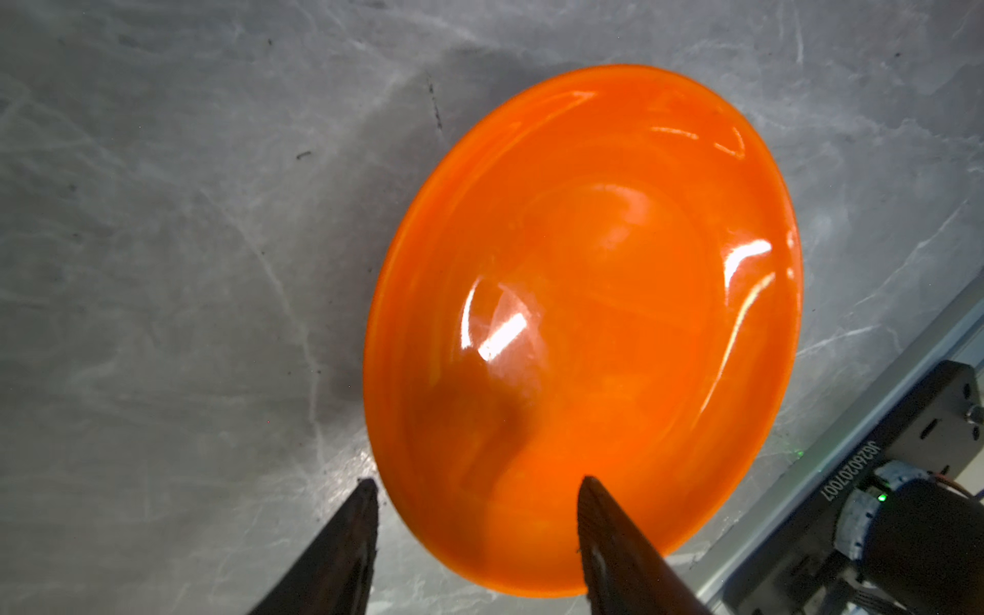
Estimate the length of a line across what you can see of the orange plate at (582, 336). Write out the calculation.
Physical span: about 14.8 cm
Edges: (473, 580), (692, 81)
Span in the image = sqrt((692 - 473)^2 + (580 - 81)^2) = 545 px
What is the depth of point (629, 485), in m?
0.13
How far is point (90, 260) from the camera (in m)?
0.10
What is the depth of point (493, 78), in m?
0.12
